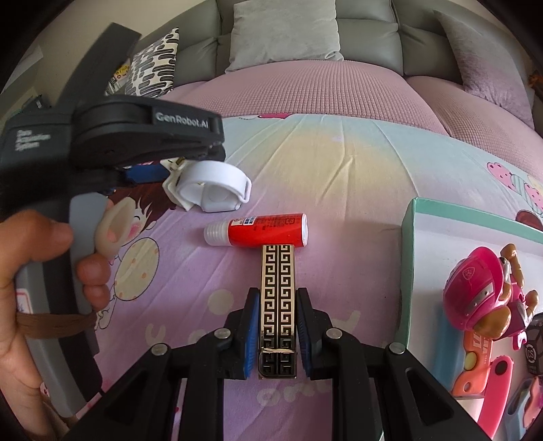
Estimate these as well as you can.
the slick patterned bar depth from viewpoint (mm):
113
